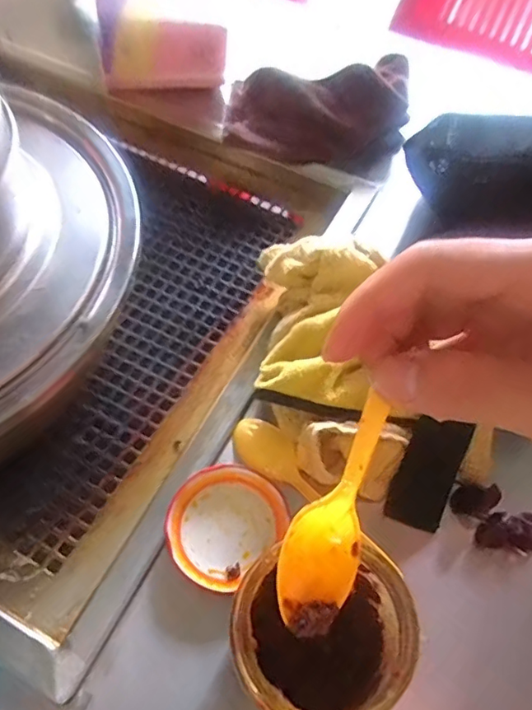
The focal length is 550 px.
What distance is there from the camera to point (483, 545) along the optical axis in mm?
329

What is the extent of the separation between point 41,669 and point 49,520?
8.7 cm

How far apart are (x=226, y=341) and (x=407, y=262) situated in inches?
9.25

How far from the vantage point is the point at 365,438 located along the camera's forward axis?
203mm

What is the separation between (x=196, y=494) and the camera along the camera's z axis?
0.333m

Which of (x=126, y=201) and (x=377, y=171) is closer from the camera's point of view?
(x=126, y=201)

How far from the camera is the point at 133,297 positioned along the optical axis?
1.416 ft

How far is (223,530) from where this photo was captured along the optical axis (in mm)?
324

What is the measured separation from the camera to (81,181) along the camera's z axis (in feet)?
1.102

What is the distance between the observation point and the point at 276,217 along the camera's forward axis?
487 mm

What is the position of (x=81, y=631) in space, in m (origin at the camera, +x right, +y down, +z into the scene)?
(-0.099, 0.149, 0.296)

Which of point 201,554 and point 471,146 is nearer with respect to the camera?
point 201,554

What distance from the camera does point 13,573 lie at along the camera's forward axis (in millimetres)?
325

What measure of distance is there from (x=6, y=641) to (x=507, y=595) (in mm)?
382

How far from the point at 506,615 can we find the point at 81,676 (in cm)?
34.8

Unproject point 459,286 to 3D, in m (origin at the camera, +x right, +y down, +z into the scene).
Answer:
(0.067, -0.024, 0.191)

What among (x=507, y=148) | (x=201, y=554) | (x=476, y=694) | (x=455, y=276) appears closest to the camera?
(x=455, y=276)

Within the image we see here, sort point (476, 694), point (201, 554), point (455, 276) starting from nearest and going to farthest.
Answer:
point (455, 276), point (201, 554), point (476, 694)

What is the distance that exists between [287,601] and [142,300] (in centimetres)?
28.6

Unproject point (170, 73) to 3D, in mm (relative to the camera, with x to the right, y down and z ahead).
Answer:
(-89, -261, 509)

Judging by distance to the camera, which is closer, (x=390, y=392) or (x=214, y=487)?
(x=390, y=392)

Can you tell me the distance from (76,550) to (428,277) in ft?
0.879

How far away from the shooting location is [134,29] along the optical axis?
1.574 feet
